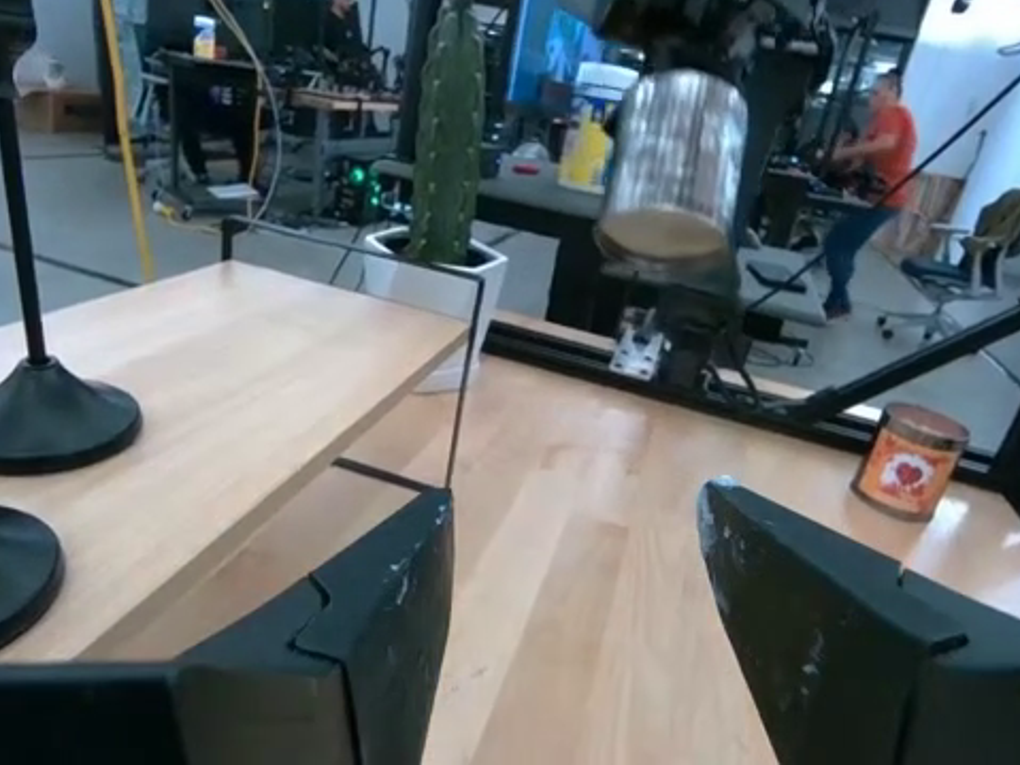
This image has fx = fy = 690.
Suppose a toy car drives from the orange-filled jar straight to the photo's left side. Does it have to cross the middle of the photo? Yes.
After a vertical flip of this frame, where would the orange-filled jar appear: left or right? Right.
